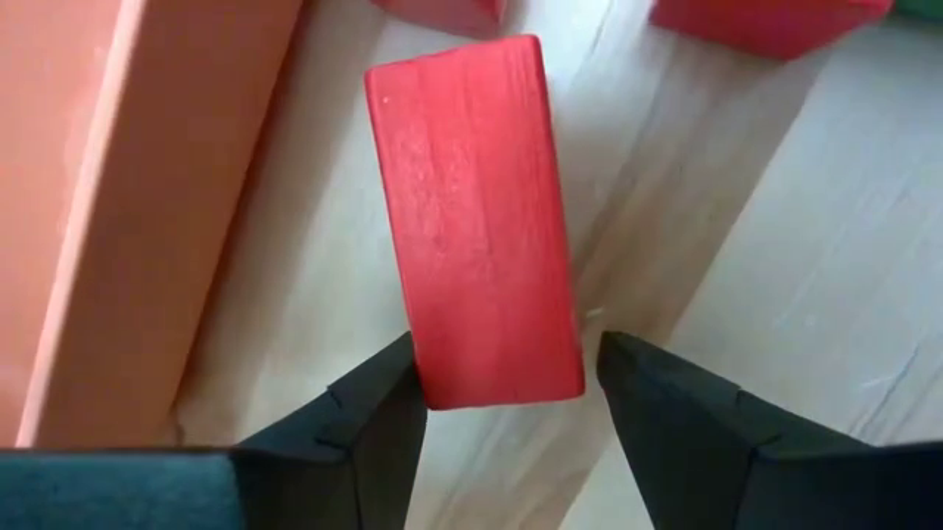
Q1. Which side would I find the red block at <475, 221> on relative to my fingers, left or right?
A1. left

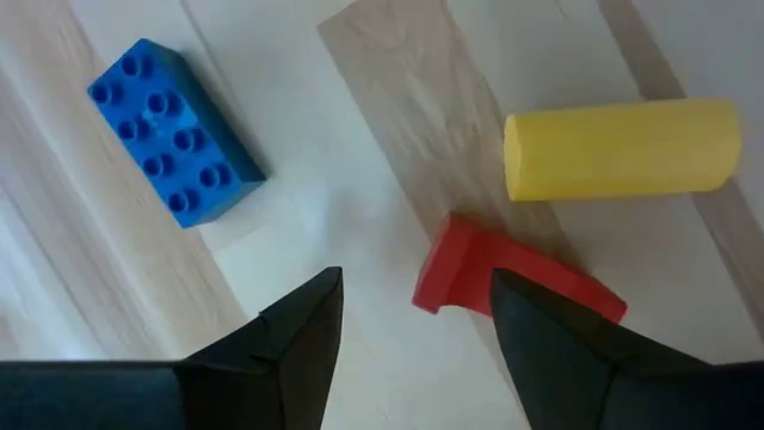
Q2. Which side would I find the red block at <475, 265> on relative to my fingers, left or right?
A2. right

